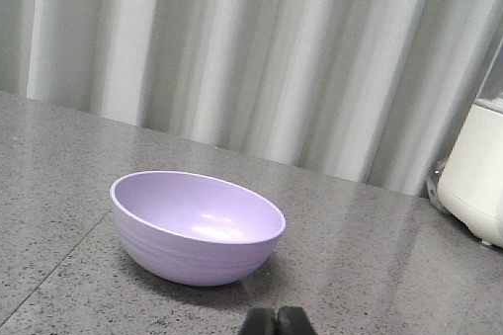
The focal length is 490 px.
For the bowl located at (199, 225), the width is 11.9 cm.
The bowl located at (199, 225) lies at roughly 43.9 cm from the camera.
